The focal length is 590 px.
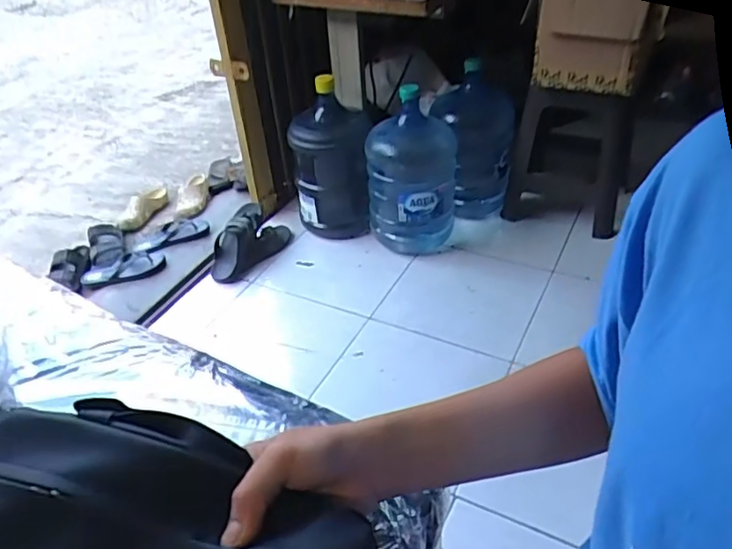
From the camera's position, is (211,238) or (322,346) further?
(211,238)

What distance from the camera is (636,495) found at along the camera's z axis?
9.59 inches

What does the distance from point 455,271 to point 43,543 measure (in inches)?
60.64

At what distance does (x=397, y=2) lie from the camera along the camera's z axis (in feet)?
4.658

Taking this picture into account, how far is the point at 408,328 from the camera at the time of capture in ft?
5.179

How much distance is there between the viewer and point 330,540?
0.330 meters

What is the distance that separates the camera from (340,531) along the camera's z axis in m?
0.337

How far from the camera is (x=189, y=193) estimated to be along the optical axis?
221.6 cm

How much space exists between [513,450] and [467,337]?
1.160 meters

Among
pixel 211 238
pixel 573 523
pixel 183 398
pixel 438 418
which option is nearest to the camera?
pixel 438 418

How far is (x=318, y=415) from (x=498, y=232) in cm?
138.8

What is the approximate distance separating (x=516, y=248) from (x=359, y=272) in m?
0.506

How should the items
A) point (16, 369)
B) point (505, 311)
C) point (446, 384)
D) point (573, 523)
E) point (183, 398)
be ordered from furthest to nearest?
1. point (505, 311)
2. point (446, 384)
3. point (573, 523)
4. point (16, 369)
5. point (183, 398)

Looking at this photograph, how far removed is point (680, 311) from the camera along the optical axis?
234mm

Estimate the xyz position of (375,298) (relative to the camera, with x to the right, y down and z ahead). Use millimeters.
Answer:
(26, 69, 1688)

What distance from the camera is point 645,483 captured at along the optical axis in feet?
0.781

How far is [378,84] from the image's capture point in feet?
6.198

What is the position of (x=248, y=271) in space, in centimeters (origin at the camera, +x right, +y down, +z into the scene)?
(-36.7, -1.0, 184.3)

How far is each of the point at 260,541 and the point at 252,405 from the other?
315mm

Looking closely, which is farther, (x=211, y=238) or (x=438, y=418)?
(x=211, y=238)

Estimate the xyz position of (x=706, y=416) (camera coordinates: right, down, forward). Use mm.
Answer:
(121, 51, 210)

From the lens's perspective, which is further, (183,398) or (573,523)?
(573,523)

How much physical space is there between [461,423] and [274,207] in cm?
191.2
